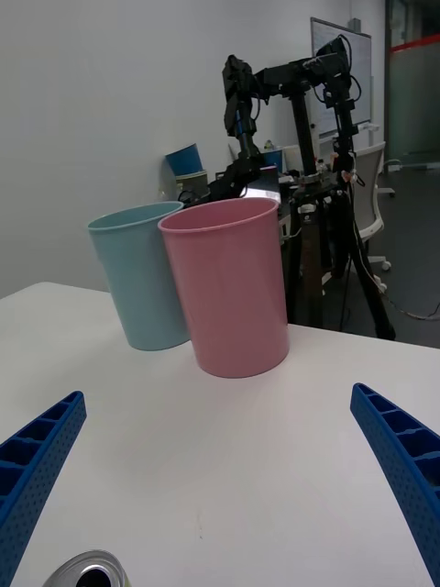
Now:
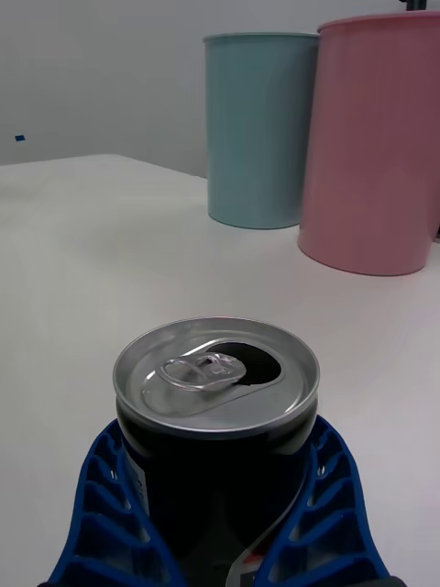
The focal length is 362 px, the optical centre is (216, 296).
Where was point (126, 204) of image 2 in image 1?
[59, 346]
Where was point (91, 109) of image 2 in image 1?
[17, 234]
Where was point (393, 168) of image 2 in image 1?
[231, 309]
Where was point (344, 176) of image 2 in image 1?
[203, 318]
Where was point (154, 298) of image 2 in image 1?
[88, 448]
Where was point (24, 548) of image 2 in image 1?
out of view
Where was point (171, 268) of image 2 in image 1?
[100, 412]
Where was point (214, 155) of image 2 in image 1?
[117, 302]
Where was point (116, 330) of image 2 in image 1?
[62, 488]
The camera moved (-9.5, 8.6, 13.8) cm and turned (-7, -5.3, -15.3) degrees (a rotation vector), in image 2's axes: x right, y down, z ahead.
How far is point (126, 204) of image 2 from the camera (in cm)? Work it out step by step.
Same point in image 1: (59, 346)
Lens distortion: small
Without the rotation = (59, 346) rotated by (7, 5.3, 15.3) degrees = (96, 264)
Parallax in y = 264 - 204 = 60 px
Pixels from centre = 264 - 296 = -32 px
Depth = (focal length × move down - pixels from centre × move ahead) / parallax = (362 × 8.6 - (-32) × 13.8) / 60 = (3113.2 - (-441.6)) / 60 = 3554.8 / 60 = 59.2 cm
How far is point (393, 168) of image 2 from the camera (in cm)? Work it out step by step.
Same point in image 1: (231, 309)
Lens distortion: small
Without the rotation = (231, 309) rotated by (7, 5.3, 15.3) degrees = (266, 273)
Parallax in x = 266 - 393 = -127 px
Pixels from centre = 266 - 216 = 50 px
Depth = (focal length × move right - pixels from centre × move ahead) / parallax = (362 × (-9.5) - 50 × 13.8) / (-127) = (-3439 - 690) / (-127) = -4129 / (-127) = 32.5 cm
